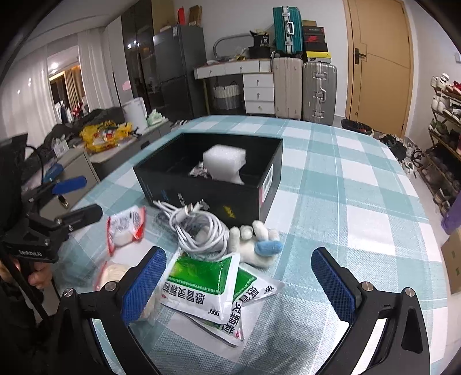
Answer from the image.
Query: gripper aperture needed for the plush toy at column 258, row 250? I need it in cm. Format: JSON
Result: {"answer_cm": 4.8}
Query: Between the black box at column 164, row 177 and the plush toy at column 258, row 250, what's closest to the camera? Format: JSON
Result: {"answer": "plush toy"}
Query: How far is it from the plush toy at column 258, row 250 over to the black box at column 164, row 177? I need it in cm. Format: JSON
Result: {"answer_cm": 13.1}
